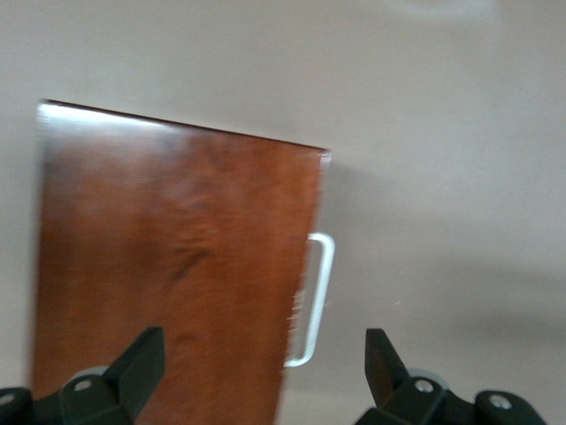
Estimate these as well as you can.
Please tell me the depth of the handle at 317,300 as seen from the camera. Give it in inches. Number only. 22.4
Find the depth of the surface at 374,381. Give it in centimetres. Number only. 13.7
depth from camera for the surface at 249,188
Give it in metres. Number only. 0.321
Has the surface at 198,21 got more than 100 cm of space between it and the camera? Nope.
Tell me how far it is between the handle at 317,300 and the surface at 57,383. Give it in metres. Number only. 0.364
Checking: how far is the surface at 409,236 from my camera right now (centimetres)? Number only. 56.4
